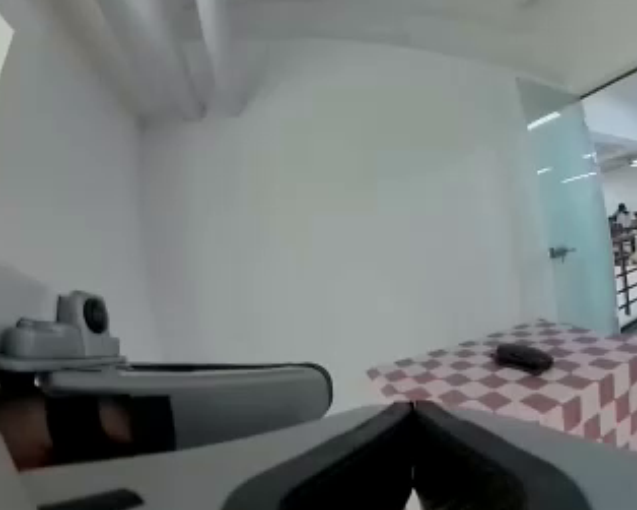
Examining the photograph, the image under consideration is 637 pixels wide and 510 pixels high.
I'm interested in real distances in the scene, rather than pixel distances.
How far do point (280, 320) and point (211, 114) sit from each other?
1.12 m

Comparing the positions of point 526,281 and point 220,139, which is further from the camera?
point 526,281

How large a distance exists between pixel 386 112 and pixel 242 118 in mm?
810

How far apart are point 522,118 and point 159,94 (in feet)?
7.51

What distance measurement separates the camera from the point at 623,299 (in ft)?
7.23

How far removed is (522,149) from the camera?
1778mm

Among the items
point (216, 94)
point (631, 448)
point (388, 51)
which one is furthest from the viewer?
point (388, 51)

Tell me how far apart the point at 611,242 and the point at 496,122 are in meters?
1.51

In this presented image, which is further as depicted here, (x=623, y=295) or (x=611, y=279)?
(x=623, y=295)

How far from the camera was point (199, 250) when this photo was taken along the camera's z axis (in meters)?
1.55

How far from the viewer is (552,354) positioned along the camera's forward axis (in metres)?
0.75

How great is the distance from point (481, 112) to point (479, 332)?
4.887ft

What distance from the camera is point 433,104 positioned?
172.4cm

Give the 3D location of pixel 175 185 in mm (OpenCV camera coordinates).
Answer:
(-728, -336, 1552)

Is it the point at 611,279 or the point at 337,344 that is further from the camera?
the point at 611,279

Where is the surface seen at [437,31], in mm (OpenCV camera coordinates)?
(758, -1638, 1803)

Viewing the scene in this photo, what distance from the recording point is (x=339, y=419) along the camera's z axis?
0.319ft

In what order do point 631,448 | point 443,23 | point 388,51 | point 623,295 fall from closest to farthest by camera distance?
point 631,448, point 388,51, point 443,23, point 623,295

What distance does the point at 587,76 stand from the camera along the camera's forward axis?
1691 mm

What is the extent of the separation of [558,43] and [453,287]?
2.52m

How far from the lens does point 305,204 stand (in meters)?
1.61

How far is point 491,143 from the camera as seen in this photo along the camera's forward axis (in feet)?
5.76

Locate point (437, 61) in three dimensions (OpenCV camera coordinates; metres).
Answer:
(0.730, -1.324, 1.754)
